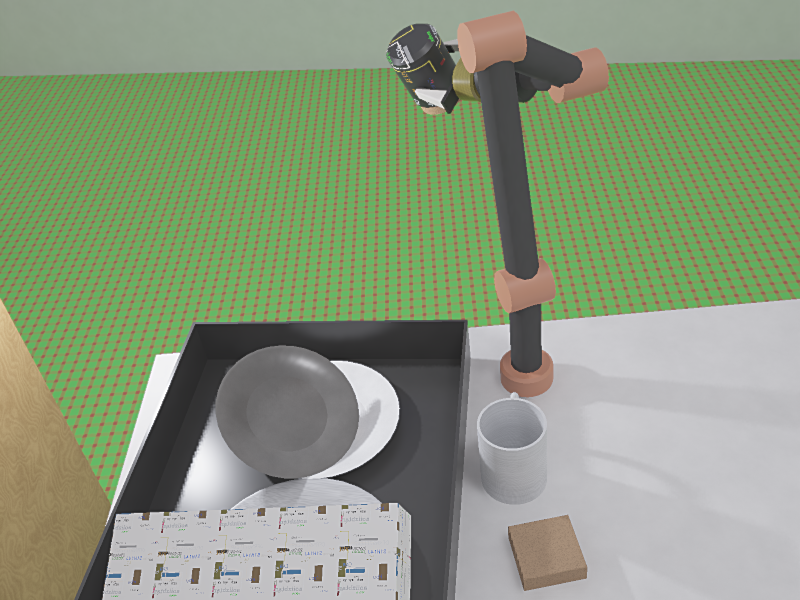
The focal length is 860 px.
camera-to-plate seen at [287, 412] distance: 113 cm.
depth margin the spot at pixel [302, 373] over the spot at pixel [386, 596]: 37 cm.
the plate seen at [287, 412] ↔ the box seen at [547, 552] distance: 38 cm.
